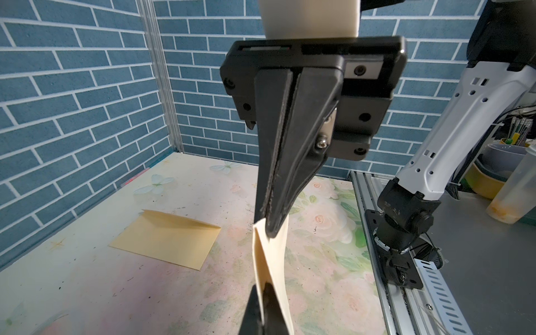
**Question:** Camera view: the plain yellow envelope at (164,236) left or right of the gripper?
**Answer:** My answer: left.

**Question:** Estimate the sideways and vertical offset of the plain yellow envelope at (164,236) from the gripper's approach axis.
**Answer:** It's 22.2 centimetres to the left and 21.5 centimetres down.

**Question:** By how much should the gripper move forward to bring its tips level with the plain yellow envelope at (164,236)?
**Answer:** I'd say 28.5 centimetres.

